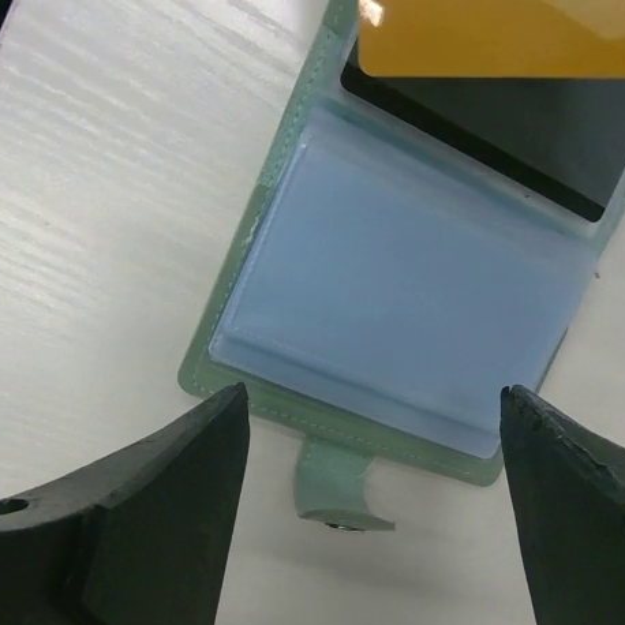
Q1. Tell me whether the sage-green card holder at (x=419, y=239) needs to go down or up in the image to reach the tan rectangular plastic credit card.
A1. Up.

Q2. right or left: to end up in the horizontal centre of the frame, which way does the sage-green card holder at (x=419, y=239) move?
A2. Left.

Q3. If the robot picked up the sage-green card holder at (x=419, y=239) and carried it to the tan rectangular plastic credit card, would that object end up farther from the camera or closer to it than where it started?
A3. Closer.

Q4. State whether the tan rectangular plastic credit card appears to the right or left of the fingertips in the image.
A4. Right.

